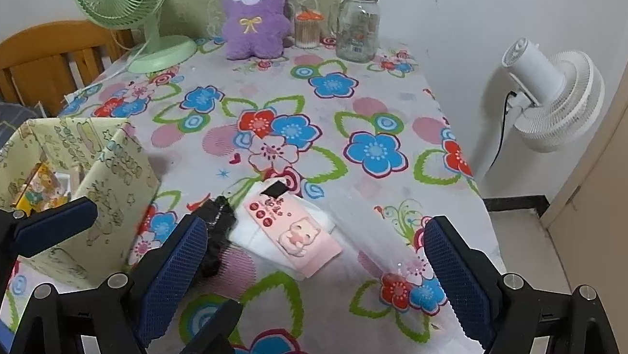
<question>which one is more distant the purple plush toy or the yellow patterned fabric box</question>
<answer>the purple plush toy</answer>
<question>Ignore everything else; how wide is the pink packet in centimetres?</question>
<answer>3.9 cm</answer>
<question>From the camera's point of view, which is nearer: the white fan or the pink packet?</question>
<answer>The pink packet is closer to the camera.</answer>
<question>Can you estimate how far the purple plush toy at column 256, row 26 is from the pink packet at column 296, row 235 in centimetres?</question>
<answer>Estimated: 43.6 cm.</answer>
